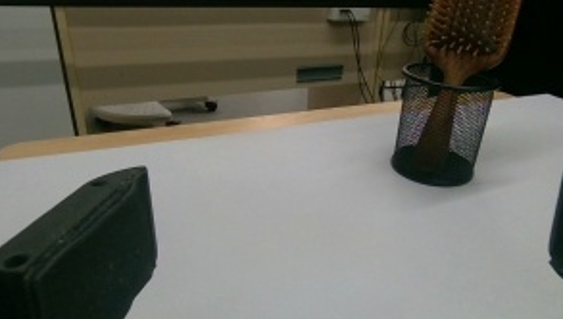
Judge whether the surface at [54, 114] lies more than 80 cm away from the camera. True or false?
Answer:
true
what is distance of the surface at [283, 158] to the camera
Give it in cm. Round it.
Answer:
That's 43 cm.
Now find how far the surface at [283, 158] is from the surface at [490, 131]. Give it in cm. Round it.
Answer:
The distance is about 28 cm.
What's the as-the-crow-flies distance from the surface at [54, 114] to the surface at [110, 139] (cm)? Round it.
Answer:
I get 98 cm.
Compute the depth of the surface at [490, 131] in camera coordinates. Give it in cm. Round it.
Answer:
52 cm.
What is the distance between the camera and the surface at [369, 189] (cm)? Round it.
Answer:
The surface at [369, 189] sits about 38 cm away.
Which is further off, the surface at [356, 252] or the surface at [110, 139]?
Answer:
I think the surface at [110, 139].
